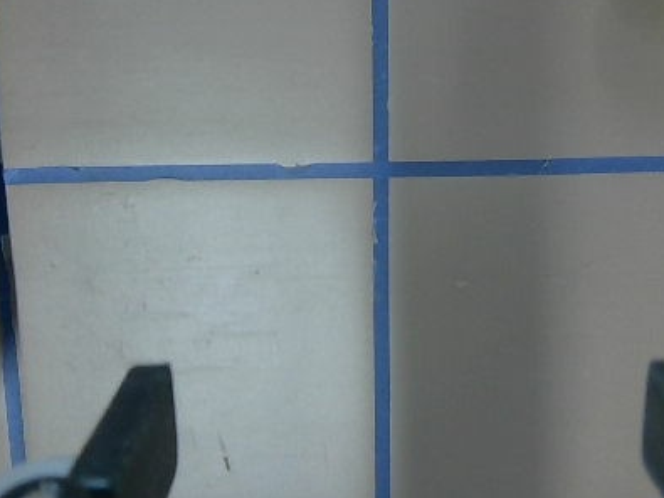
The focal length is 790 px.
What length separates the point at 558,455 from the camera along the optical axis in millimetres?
514

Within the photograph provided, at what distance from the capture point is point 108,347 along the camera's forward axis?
510 mm

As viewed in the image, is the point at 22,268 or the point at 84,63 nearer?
the point at 84,63

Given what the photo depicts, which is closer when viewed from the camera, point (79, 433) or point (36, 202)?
point (36, 202)

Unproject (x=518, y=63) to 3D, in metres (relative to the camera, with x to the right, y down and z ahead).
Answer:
(0.111, -0.111, 0.460)

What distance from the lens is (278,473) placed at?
0.524 meters

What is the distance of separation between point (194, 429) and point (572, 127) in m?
0.305

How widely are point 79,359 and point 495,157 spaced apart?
29.1cm

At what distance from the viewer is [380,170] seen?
0.478 metres

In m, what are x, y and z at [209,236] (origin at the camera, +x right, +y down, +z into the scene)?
(-0.076, -0.008, 0.491)

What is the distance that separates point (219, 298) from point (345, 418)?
0.112 meters

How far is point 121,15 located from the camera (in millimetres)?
463

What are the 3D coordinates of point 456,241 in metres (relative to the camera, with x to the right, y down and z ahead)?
(0.077, -0.005, 0.486)

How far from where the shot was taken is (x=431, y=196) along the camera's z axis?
18.90 inches

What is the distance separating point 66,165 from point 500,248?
27.2cm

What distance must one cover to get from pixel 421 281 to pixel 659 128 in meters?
0.172

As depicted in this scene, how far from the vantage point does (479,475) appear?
1.703ft

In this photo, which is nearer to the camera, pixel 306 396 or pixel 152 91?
pixel 152 91

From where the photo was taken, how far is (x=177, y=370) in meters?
0.512

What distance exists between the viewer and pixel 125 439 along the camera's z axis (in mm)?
120

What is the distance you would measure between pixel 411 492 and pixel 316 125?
0.245 m
